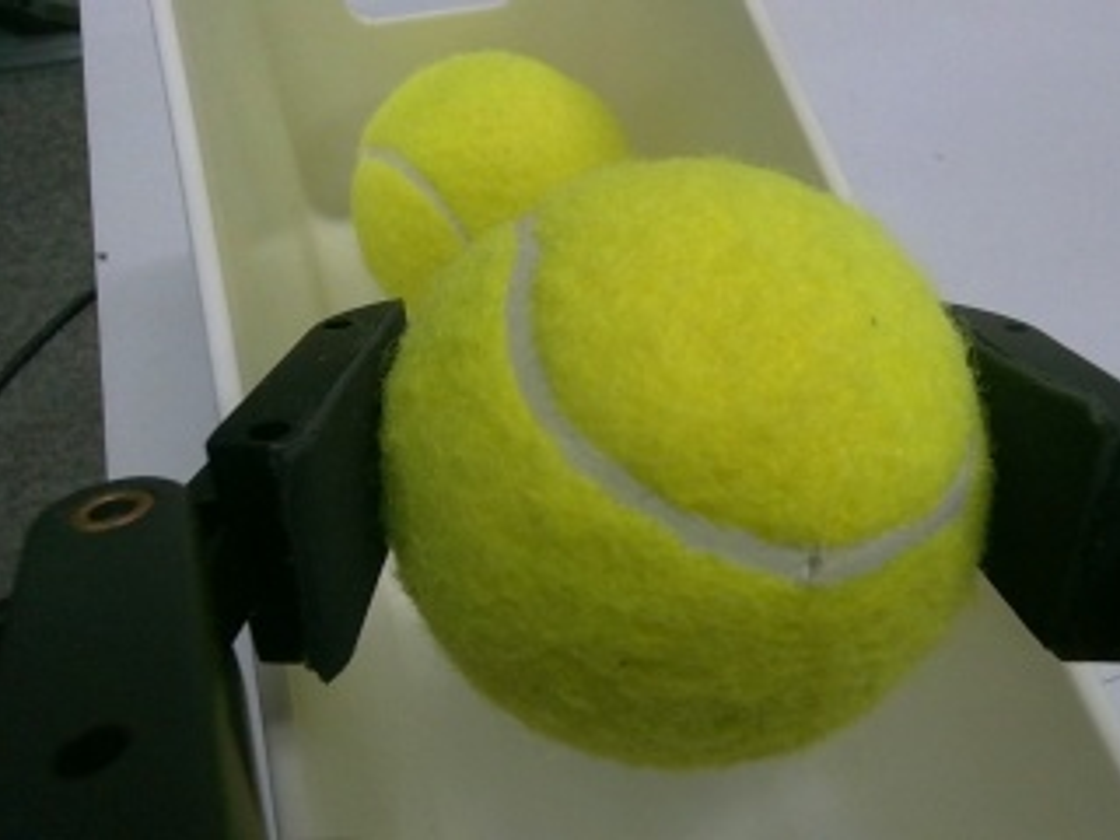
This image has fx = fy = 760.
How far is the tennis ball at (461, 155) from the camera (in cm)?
15.8
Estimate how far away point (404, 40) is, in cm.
17.9
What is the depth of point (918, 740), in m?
0.130
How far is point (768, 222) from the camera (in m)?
0.062
